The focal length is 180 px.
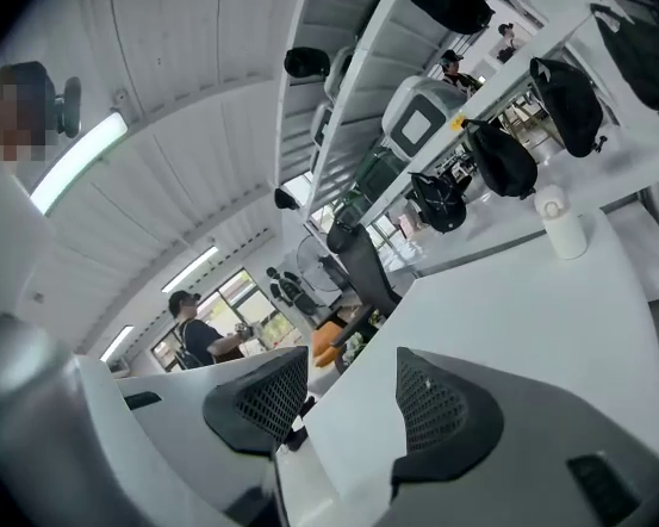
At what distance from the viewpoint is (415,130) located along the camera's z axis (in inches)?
21.52

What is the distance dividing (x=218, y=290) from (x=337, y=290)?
2.928 m

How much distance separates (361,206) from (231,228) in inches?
122.97

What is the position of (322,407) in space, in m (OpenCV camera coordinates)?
(-0.028, 0.407, 0.435)

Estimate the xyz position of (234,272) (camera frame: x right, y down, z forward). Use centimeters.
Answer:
(-233.7, 21.6, 420.7)

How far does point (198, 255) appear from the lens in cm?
300.9

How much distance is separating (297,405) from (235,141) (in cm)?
267.7

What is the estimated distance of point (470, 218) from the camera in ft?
2.525

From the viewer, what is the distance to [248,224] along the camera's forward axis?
375.4cm

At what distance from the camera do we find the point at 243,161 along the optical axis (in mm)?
2289

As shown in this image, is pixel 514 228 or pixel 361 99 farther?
pixel 361 99

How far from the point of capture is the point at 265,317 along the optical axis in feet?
14.007

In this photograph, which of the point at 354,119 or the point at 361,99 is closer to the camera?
the point at 361,99

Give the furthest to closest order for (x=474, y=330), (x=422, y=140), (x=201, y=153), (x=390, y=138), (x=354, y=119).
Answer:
(x=201, y=153), (x=354, y=119), (x=390, y=138), (x=422, y=140), (x=474, y=330)

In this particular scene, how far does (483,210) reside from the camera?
0.701 metres

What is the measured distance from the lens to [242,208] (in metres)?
2.920

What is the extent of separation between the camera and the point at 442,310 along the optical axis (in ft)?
1.332

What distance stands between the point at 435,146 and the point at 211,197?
2.896 m

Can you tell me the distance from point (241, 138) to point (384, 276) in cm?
238.4

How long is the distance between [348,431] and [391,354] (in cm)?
21.2

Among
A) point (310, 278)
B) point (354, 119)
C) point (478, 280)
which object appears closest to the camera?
point (478, 280)

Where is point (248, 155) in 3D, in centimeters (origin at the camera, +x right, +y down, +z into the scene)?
(-116.6, -151.3, 225.3)

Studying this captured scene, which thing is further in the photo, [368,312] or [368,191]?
[368,191]
